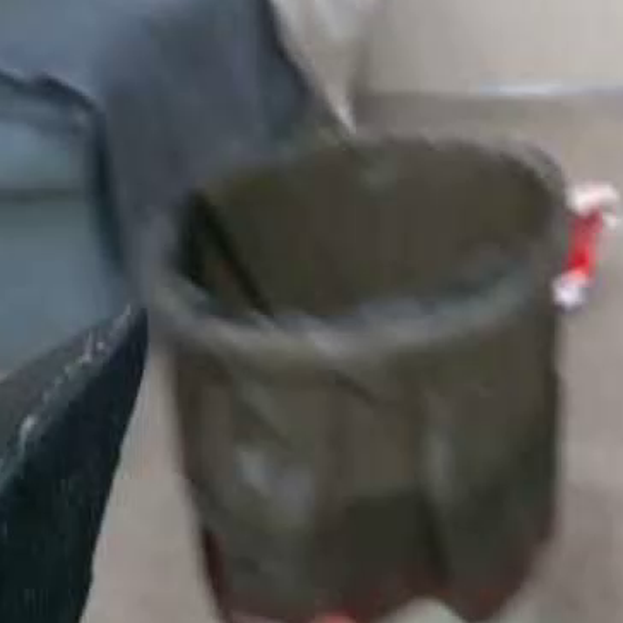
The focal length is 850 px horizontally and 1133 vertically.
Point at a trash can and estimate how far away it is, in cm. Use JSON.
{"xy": [331, 394], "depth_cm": 38.5}
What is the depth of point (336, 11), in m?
1.15
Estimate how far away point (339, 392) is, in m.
0.39
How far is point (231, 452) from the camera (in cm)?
42.3
